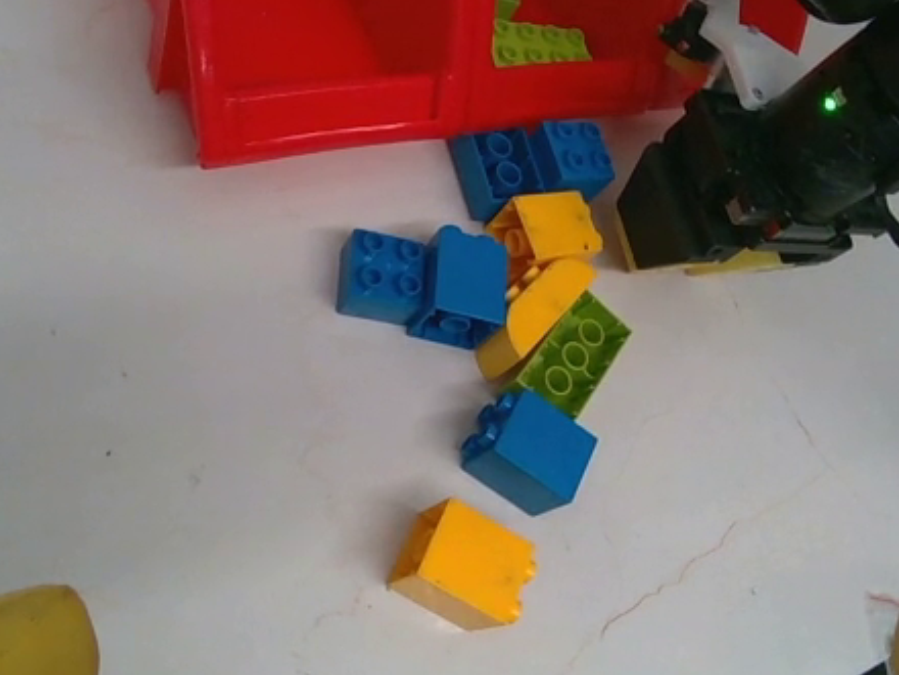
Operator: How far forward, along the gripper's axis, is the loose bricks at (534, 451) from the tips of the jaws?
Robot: roughly 0.193 m
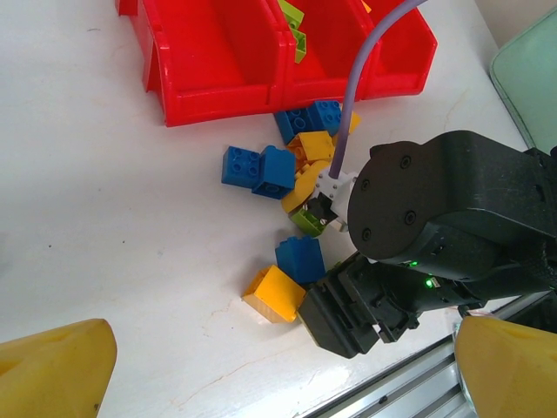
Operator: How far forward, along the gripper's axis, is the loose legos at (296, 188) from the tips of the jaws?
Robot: roughly 0.236 m
